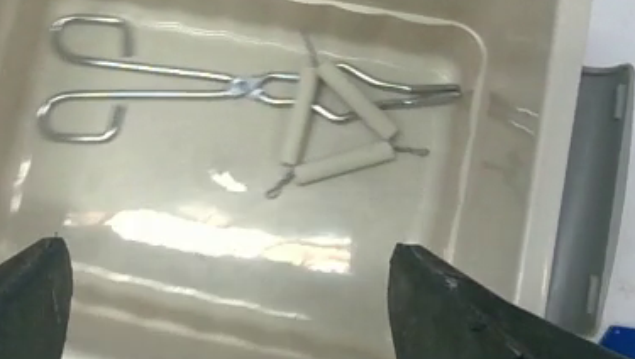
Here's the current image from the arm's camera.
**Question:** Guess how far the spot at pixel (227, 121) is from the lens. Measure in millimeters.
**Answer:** Looks like 421 mm.

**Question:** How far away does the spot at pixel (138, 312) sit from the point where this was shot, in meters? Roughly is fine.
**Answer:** It's 0.40 m away.

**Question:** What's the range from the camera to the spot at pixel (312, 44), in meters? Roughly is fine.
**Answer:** Estimated at 0.43 m.

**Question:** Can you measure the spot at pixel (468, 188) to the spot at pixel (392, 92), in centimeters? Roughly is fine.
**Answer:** I get 7 cm.

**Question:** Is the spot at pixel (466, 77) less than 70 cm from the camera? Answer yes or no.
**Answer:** Yes

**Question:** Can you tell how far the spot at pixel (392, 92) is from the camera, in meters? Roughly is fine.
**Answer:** The depth is 0.42 m.

